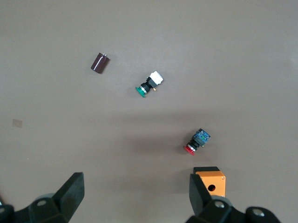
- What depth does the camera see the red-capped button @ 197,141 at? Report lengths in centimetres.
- 52.4 centimetres.
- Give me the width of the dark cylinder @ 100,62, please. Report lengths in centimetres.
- 3.5 centimetres.
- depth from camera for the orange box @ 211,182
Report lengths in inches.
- 20.0 inches.
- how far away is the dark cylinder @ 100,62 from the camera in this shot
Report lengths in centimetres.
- 49.7 centimetres.
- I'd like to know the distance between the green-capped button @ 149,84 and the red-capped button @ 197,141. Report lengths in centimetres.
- 21.6 centimetres.
